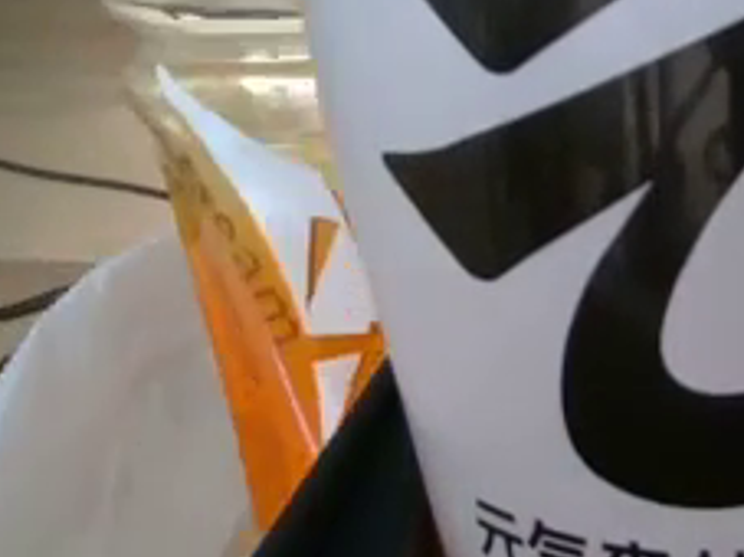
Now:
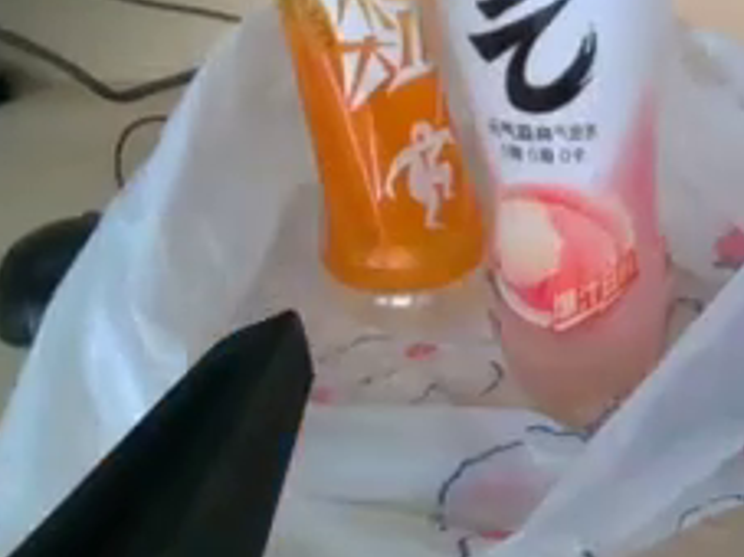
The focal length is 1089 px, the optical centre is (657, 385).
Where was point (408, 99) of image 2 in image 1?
hidden
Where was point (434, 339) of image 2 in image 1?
out of view
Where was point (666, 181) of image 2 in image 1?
out of view
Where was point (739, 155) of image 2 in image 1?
out of view
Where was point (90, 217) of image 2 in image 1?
out of view
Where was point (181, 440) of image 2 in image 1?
on the gripper
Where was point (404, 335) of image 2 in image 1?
out of view
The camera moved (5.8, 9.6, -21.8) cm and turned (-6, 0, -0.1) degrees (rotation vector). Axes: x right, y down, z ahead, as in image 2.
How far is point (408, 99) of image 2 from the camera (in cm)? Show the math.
Same point in image 1: hidden, so can't triangulate
Estimated depth: about 41.0 cm
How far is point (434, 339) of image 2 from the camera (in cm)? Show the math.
Same point in image 1: out of view, so can't triangulate
Estimated depth: about 44.7 cm
